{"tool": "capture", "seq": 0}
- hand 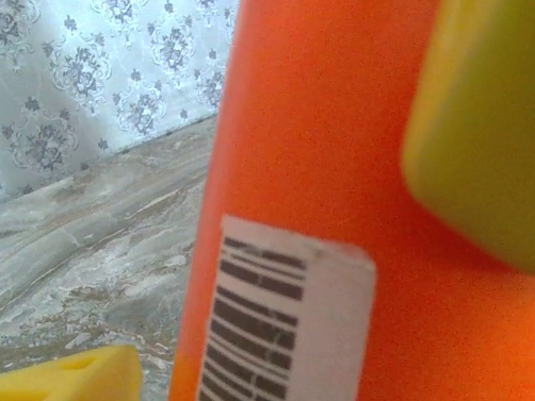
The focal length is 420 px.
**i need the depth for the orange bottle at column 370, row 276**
Around 1.4 in

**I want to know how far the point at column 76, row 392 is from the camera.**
Around 2.7 in

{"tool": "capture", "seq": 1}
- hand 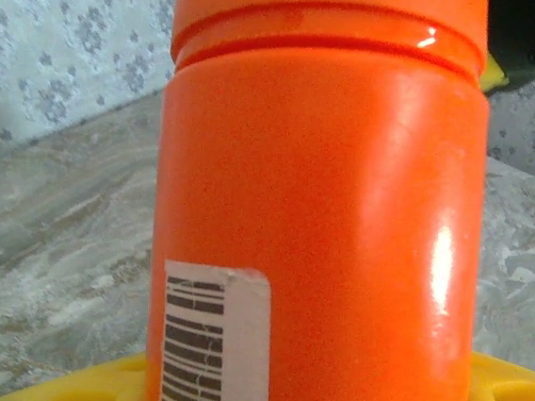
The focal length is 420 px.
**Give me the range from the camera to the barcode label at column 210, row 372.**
Around 2.2 in

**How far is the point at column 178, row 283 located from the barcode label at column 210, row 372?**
Around 0.5 in

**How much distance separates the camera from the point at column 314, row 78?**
Around 2.1 in

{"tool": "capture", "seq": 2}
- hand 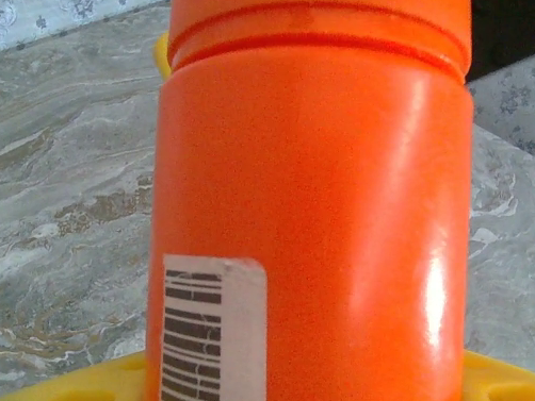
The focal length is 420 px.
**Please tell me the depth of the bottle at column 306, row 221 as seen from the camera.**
Around 2.1 in

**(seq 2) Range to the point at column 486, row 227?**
Around 17.2 in

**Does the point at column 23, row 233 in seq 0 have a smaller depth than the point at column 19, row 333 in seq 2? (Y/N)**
N

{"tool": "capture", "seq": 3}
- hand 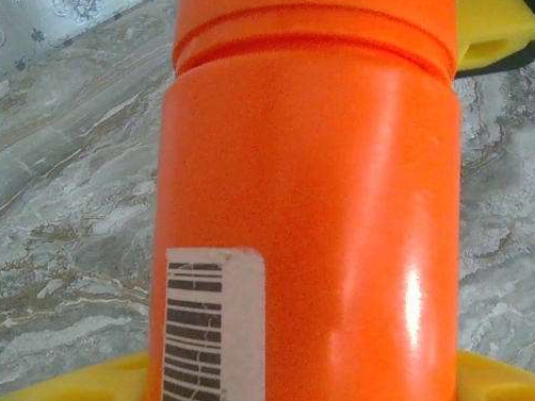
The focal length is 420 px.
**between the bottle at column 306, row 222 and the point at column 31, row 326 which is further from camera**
The point at column 31, row 326

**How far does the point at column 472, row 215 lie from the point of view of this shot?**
Around 12.1 in

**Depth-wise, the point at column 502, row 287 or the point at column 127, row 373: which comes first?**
The point at column 127, row 373

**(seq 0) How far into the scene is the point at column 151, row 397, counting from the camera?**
Around 9.9 in

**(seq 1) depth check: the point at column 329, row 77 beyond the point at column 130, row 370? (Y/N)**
N

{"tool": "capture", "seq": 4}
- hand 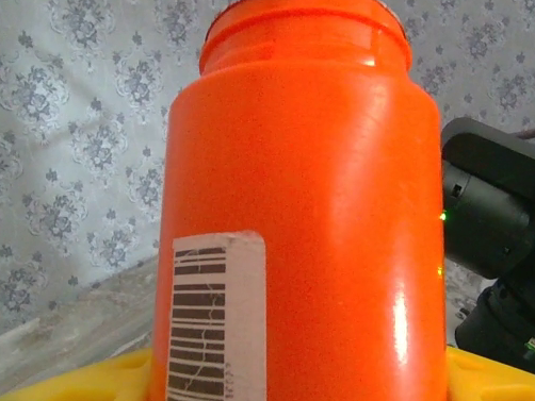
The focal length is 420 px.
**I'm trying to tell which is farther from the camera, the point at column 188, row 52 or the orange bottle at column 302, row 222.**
The point at column 188, row 52

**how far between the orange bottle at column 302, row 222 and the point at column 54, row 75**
Around 17.3 in

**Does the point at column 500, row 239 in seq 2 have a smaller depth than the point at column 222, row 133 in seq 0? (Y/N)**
N

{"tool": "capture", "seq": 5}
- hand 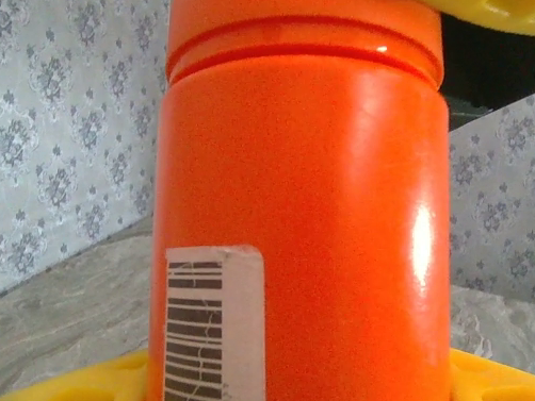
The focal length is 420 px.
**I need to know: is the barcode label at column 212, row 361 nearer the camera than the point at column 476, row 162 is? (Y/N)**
Y

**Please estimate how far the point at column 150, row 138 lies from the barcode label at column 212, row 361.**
Around 26.7 in

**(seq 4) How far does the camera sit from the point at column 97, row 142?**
Around 18.6 in

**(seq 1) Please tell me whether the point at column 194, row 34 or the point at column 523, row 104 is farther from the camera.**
The point at column 523, row 104

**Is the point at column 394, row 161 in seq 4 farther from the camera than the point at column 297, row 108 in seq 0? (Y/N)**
Y

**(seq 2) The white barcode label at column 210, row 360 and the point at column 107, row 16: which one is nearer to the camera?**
The white barcode label at column 210, row 360

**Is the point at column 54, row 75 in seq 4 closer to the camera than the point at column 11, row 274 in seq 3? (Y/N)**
N

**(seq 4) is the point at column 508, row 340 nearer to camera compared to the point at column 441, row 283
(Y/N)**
N

